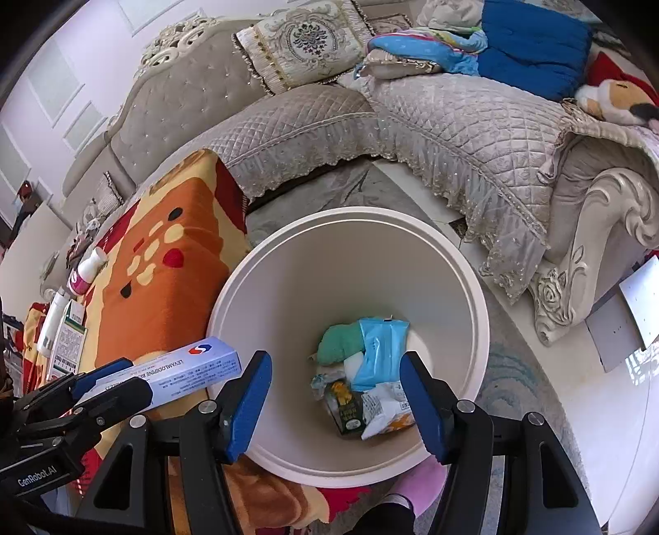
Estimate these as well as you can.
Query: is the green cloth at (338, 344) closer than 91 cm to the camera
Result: yes
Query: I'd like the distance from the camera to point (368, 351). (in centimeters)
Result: 39.4 cm
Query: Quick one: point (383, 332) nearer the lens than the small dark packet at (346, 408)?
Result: no
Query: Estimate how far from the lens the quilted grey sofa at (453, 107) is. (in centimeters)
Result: 43.5 cm
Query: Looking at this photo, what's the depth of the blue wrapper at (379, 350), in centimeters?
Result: 38.8 cm
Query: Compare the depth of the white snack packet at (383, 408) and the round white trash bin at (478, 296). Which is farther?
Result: the white snack packet
